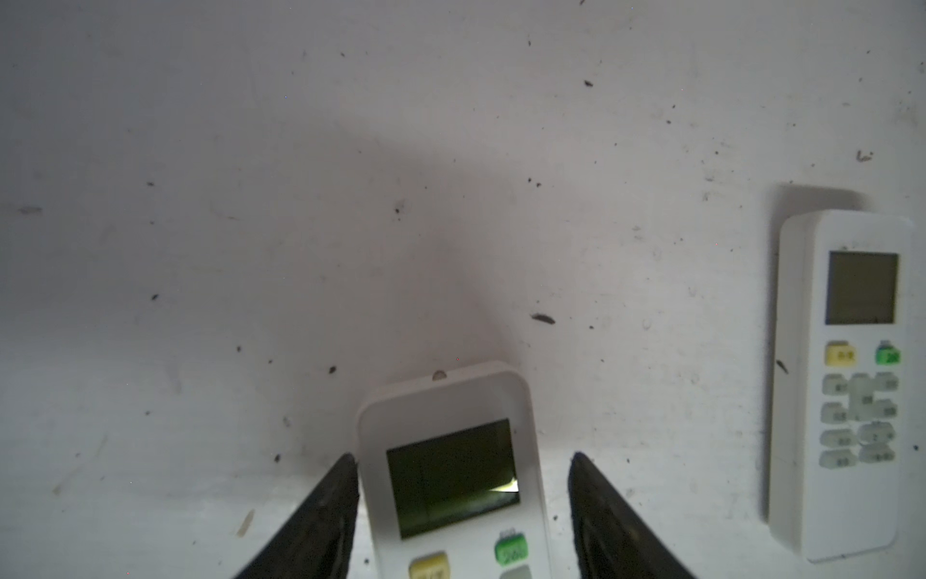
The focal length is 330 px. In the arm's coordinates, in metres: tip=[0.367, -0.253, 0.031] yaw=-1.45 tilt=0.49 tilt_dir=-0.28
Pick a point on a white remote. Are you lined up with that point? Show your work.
White remote: at (844, 252)
Where the gripper would land: (455, 463)
Gap right in the image ≈ 0.151 m
Gap up in the image ≈ 0.060 m
Image right, in the arm's axes = (cos(yaw), sin(yaw)) = (cos(-1.45), sin(-1.45)) = (0.121, -0.993)
Image up, in the arm's axes = (-sin(yaw), cos(yaw)) = (0.993, 0.121)
Move = gap right × image right + gap up × image up = 0.151 × (0.121, -0.993) + 0.060 × (0.993, 0.121) = (0.078, -0.143) m
New position = tip + move = (0.367, -0.253) + (0.078, -0.143) = (0.445, -0.396) m
Distance to move = √(0.078² + (-0.143)²) = 0.163 m
Lined up (within 0.02 m)? 0.163 ≥ 0.02, so no
